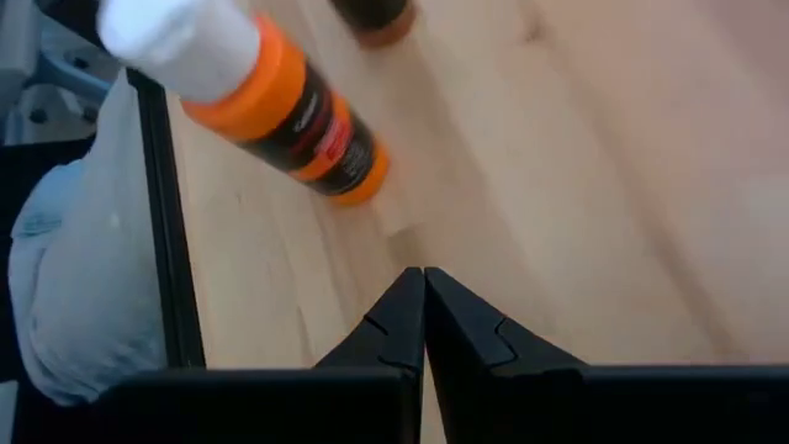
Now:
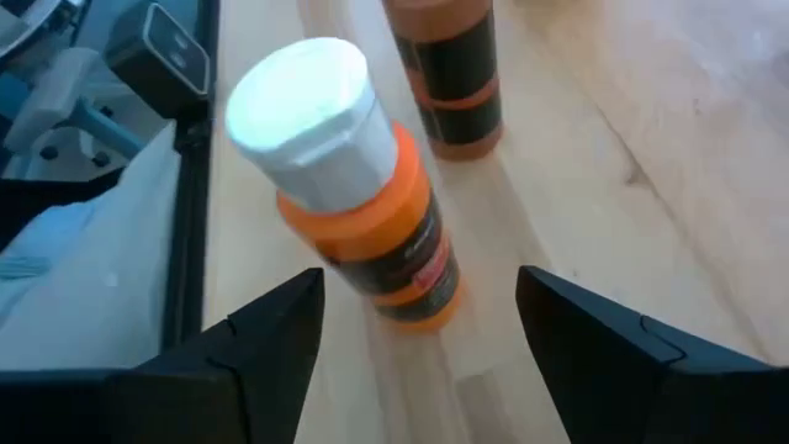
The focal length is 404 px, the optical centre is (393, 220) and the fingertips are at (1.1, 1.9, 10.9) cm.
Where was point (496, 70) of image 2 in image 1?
out of view
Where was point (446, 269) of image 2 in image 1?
[356, 143]
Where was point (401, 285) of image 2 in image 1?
[309, 159]
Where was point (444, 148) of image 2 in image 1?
[363, 37]
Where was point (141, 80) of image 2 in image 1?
[81, 25]
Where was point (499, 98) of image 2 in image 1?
out of view
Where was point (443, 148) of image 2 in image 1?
[362, 37]
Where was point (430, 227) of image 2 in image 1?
[316, 107]
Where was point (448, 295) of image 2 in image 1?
[365, 166]
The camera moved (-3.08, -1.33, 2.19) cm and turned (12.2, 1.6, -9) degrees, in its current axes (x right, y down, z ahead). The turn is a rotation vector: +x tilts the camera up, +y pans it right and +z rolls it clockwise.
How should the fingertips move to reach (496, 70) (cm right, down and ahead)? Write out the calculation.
In image 1: out of view, so can't triangulate
Estimated depth ≈ 14.4 cm
Right of the camera = (x - centre x) × depth / focal length = (496 - 393) × 14.4 / 404 = 3.7 cm
Down from the camera = (y - centre y) × depth / focal length = (70 - 220) × 14.4 / 404 = -5.3 cm
Offset = (right, down, depth) - fingertips = (3.7, -5.3, 14.4) - (1.1, 1.9, 10.9) = (2.6, -7.2, 3.5) cm
Would closing now pinch that exact spot? no
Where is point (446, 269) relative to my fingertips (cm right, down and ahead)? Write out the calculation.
In image 1: (356, 143)
Lens distortion: small
Without the rotation = (356, 143) rotated by (-12.2, -1.6, 9) degrees = (351, 224)
Shift in x = 351 - 446 = -95 px
Pixels from centre = 351 - 393 = -42 px
Depth = (focal length × move right - pixels from centre × move ahead) / shift = (404 × (-3.08) - (-42) × 2.19) / (-95) = (-1244.32 - (-91.98)) / (-95) = -1152.34 / (-95) = 12.1 cm
Right of the camera = (x - centre x) × depth / focal length = (446 - 393) × 12.1 / 404 = 1.6 cm
Down from the camera = (y - centre y) × depth / focal length = (269 - 220) × 12.1 / 404 = 1.5 cm
Offset = (right, down, depth) - fingertips = (1.6, 1.5, 12.1) - (1.1, 1.9, 10.9) = (0.5, -0.4, 1.2) cm
Would closing now pinch that exact spot? maybe
